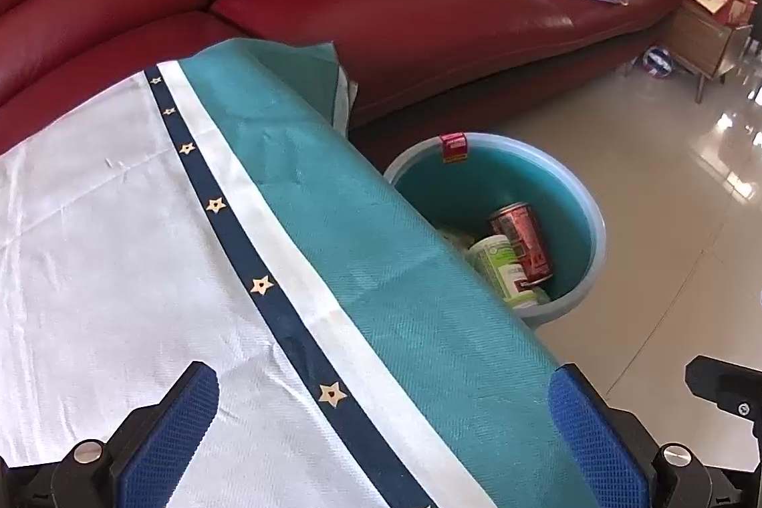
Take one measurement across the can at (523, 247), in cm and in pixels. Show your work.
True span ≈ 9.5 cm
Opposite edges: (506, 206), (539, 283)
Apparent span = √((539 - 506)² + (283 - 206)²) = 84 px
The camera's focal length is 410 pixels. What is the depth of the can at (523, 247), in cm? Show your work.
Depth = focal length · true span / apparent span = 410 · 9.5 / 84 = 46.4 cm
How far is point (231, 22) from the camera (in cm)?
75.2
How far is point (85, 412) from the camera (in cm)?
20.8
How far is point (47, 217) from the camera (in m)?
0.308
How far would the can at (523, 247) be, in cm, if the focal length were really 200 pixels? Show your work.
Depth = focal length · true span / apparent span = 200 · 9.5 / 84 = 22.6 cm
